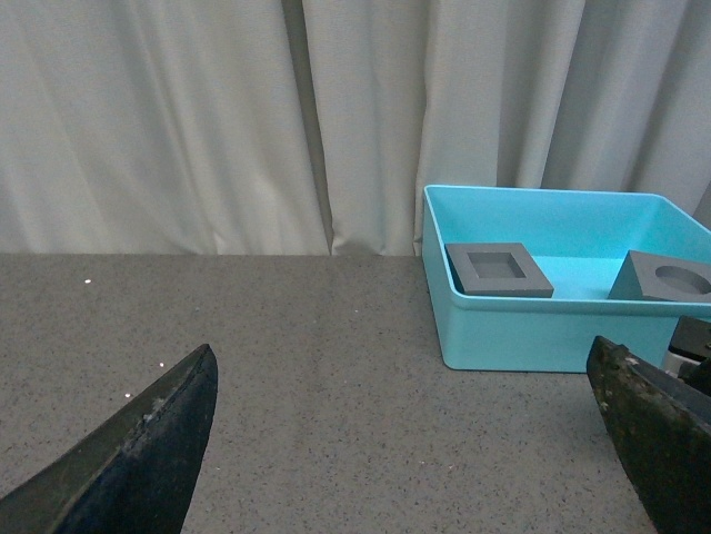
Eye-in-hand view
Q: By what amount is the spot at (392, 134) deeper than the spot at (70, 385)? No need to be exact.
A: About 13 cm
Q: What distance is the spot at (243, 38) from the camera at? No need to be exact.
A: About 47 cm
Q: For this image, determine the depth of the spot at (631, 364). No need to be exact.
A: About 9 cm
Q: Could you work out the distance between the spot at (97, 129) and the spot at (72, 206)? No need to be exact.
A: About 13 cm
Q: What's the distance to the spot at (97, 129) from the camera position? No need to be exact.
A: About 51 cm
Q: Are the camera and the spot at (331, 245) separated by more than 38 cm?
A: Yep
Q: Estimate the distance from the camera to the spot at (72, 206). No need to be exact.
A: About 58 cm
